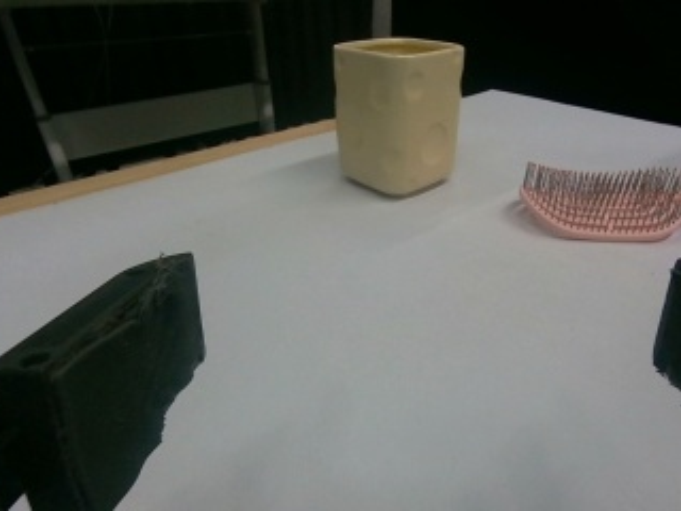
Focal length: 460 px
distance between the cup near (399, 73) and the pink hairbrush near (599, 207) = 0.17 m
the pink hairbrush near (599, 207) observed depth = 0.33 m
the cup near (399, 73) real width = 0.10 m
